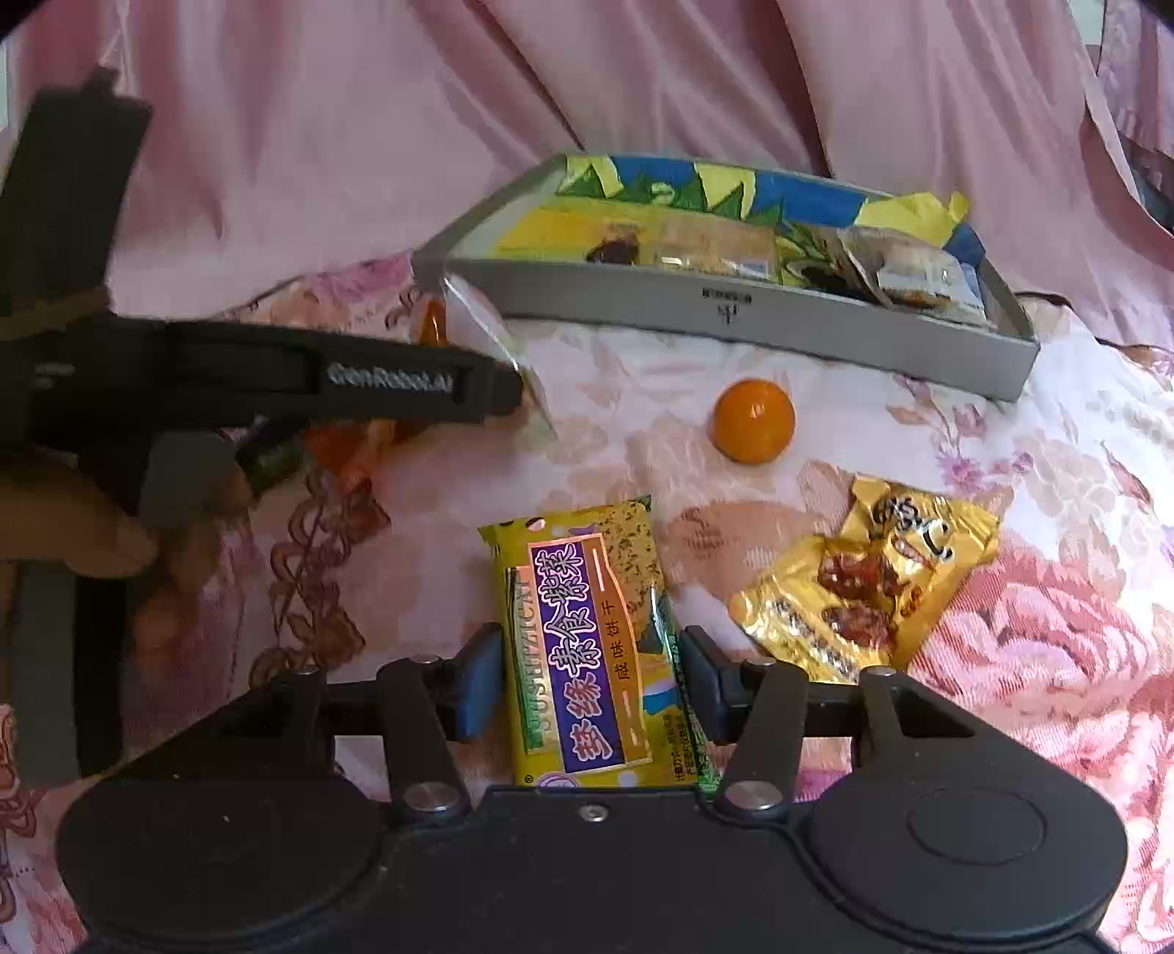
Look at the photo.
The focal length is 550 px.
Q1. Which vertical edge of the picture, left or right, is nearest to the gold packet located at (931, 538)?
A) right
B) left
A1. A) right

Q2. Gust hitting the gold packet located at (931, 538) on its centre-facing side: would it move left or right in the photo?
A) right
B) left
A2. A) right

